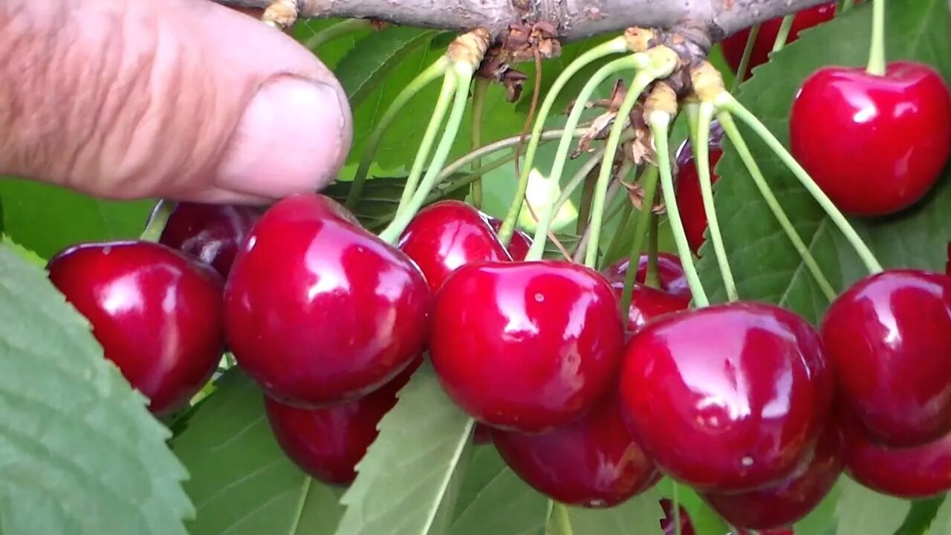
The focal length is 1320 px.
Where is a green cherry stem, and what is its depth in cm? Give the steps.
Position in the image: (540, 124)
Endpoints: (498, 238), (618, 36)
Size in the image = sqrt((618 - 498)^2 + (238 - 36)^2) = 235 px
Real size ≈ 3.3 cm
Depth = focal length * real size / size in the image = 1320 * 3.3 / 235 = 18.5 cm
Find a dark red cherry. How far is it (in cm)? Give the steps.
Position in the image: (726, 394)
Endpoints: (621, 394), (831, 392)
Size in the image = sqrt((831 - 621)^2 + (394 - 392)^2) = 210 px
Real size ≈ 2.6 cm
Depth = focal length * real size / size in the image = 1320 * 2.6 / 210 = 16.3 cm
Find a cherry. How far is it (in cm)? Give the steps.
Position in the image: (322, 305)
Endpoints: (255, 224), (386, 381)
Size in the image = sqrt((386 - 255)^2 + (381 - 224)^2) = 204 px
Real size ≈ 2.6 cm
Depth = focal length * real size / size in the image = 1320 * 2.6 / 204 = 16.8 cm
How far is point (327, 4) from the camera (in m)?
0.197
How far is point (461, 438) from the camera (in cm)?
18.1
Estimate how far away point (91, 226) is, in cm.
25.9
